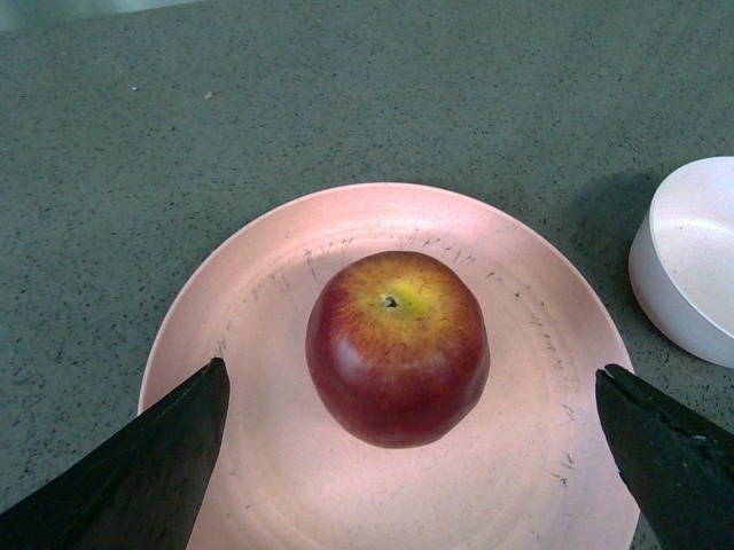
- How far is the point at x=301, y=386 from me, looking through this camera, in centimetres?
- 22.8 cm
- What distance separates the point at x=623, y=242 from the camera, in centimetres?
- 27.5 cm
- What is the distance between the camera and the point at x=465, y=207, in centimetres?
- 25.9 cm
